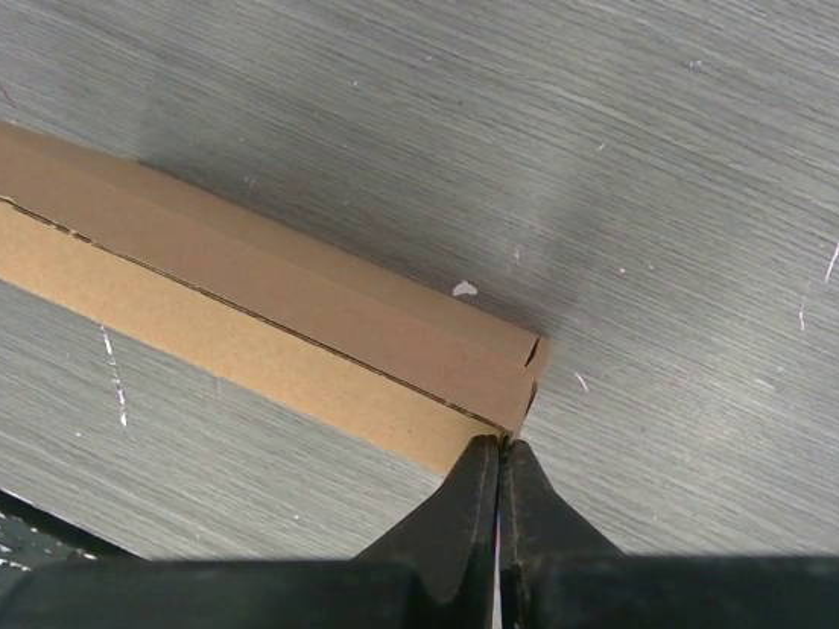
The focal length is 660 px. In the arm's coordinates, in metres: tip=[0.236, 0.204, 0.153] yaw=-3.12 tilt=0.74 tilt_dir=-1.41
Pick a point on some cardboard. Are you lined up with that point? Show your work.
Cardboard: at (362, 348)
Spot straight below the gripper: (538, 371)
Error right in the picture ~ -0.031 m
Error up in the picture ~ 0.023 m
Picture right, in the arm's axes = (cos(yaw), sin(yaw)) = (cos(-3.12), sin(-3.12)) = (-1.000, -0.022)
Picture up, in the arm's axes = (-sin(yaw), cos(yaw)) = (0.022, -1.000)
Move = error right * picture right + error up * picture up = -0.031 * (-1.000, -0.022) + 0.023 * (0.022, -1.000) = (0.032, -0.022) m
New position = tip + move = (0.236, 0.204) + (0.032, -0.022) = (0.268, 0.182) m
Distance to move = sqrt(0.032**2 + (-0.022)**2) = 0.039 m
Lined up (within 0.02 m)? 0.039 >= 0.02, so no
